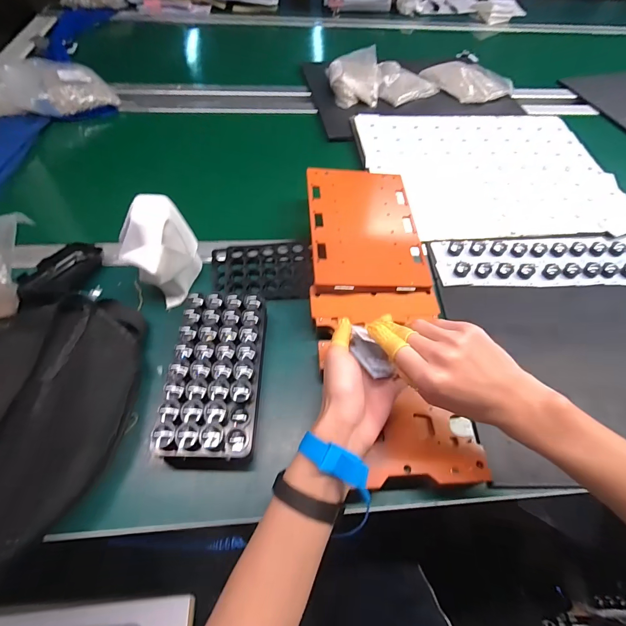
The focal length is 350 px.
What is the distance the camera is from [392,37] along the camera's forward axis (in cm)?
115.5

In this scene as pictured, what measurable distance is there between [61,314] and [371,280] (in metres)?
0.38

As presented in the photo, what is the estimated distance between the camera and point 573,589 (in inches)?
29.80

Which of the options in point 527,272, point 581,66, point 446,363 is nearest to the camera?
point 446,363

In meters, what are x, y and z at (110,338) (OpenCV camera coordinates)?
(-0.244, 0.030, 0.424)

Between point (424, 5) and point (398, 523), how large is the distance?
4.825 ft

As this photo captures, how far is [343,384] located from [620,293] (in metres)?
0.50

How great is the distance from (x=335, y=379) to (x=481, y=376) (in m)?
0.12

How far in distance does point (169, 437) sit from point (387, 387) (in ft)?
0.73

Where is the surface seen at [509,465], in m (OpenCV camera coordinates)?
(0.222, 0.172, 0.397)

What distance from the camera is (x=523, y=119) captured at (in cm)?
78.7

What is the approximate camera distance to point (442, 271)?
536mm

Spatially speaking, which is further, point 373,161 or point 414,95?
point 414,95

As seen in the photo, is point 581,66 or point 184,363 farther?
point 581,66

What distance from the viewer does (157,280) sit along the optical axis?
443mm

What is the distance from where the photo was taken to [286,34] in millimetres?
1454

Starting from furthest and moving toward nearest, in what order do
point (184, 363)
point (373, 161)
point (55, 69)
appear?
1. point (55, 69)
2. point (373, 161)
3. point (184, 363)

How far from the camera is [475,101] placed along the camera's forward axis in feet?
2.67

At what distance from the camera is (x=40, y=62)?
0.78m

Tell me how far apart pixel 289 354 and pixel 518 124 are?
2.455 ft

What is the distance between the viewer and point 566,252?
563 mm

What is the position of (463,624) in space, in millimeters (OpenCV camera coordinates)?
(324, 673, 759)
